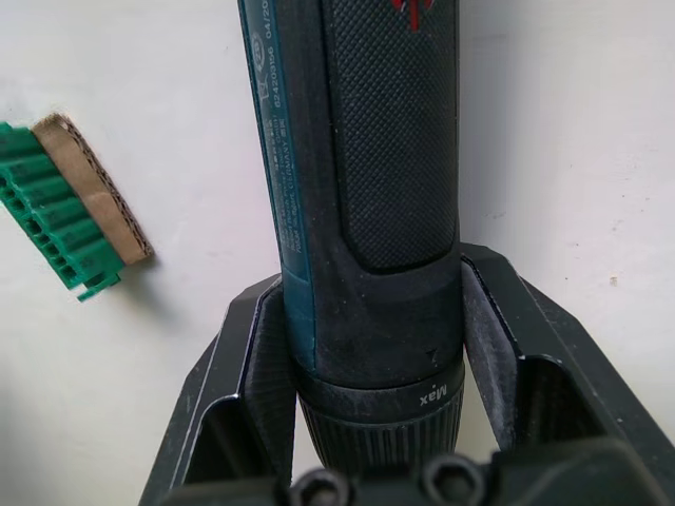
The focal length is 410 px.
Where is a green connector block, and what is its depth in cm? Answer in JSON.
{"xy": [36, 194], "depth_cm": 10.6}
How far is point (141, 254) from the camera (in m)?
0.120
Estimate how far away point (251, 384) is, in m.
0.064
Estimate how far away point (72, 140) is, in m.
0.109
